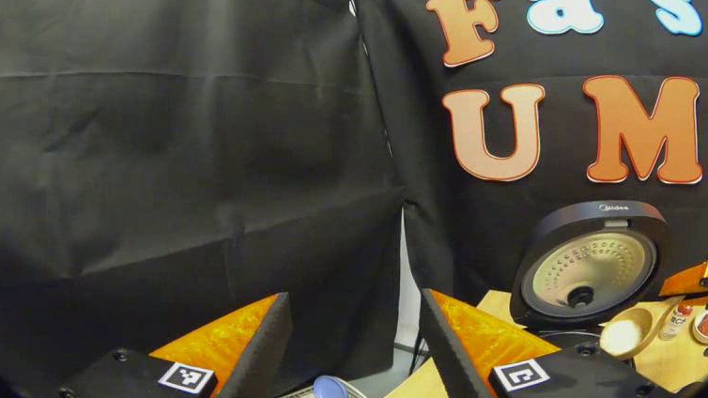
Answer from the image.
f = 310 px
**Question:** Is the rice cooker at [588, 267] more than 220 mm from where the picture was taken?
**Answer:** yes

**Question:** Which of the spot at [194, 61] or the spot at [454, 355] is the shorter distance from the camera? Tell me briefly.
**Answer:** the spot at [454, 355]

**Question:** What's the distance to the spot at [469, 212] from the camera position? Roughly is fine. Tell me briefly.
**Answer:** Depth: 1035 mm.

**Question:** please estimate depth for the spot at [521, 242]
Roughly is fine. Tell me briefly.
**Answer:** Somewhere near 872 mm.

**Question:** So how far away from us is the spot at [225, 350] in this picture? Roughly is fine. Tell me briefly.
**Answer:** Approximately 94 mm.

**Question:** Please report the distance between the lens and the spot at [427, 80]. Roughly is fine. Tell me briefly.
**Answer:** Approximately 1000 mm.

